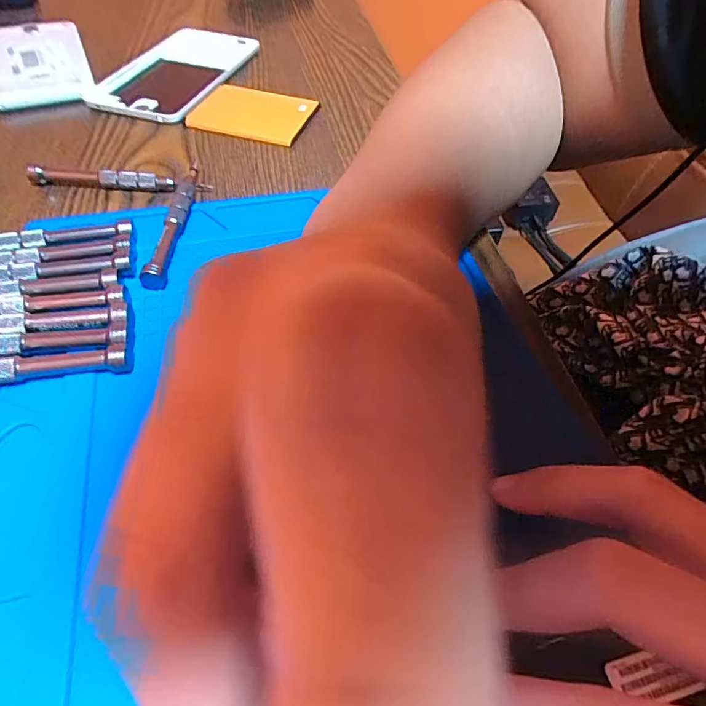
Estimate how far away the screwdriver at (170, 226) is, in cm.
24.6
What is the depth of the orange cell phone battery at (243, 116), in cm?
33.1
